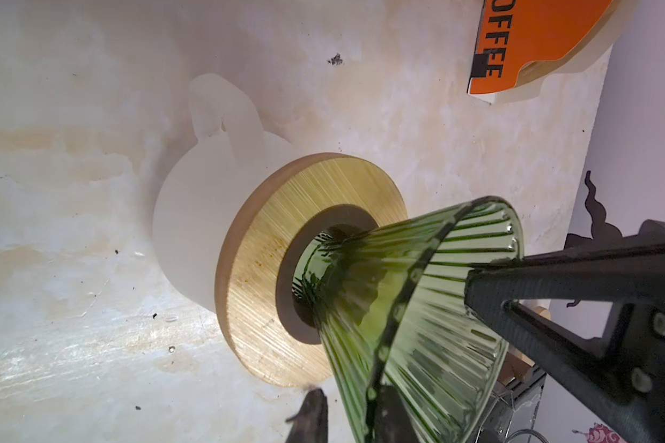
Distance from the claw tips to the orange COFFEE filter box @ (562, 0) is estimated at 13.5 in.
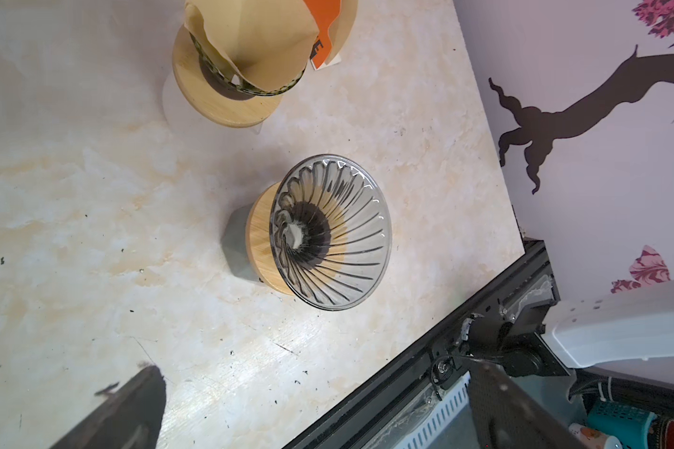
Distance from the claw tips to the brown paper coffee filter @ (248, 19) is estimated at 10.6 in.
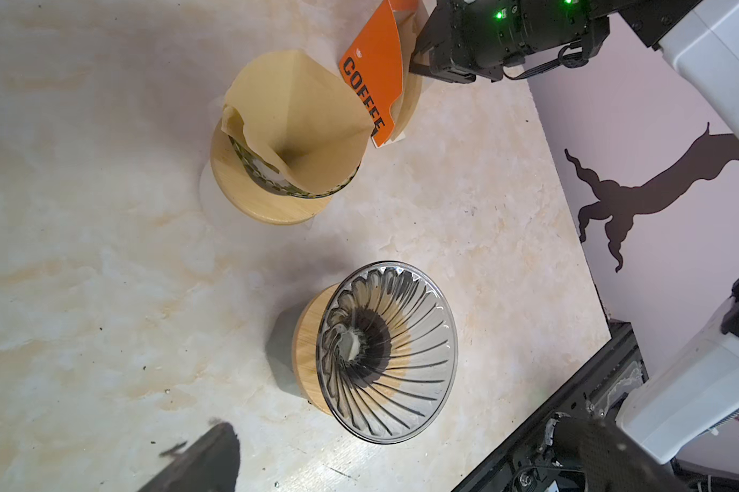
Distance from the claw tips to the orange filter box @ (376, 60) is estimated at 16.1 in.
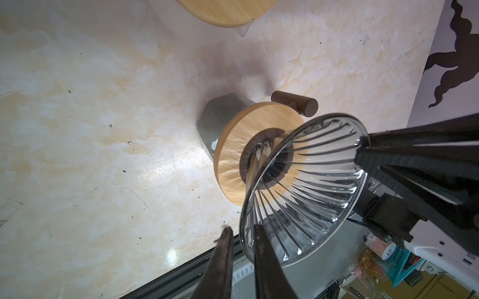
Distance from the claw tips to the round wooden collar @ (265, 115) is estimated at 3.4 in.
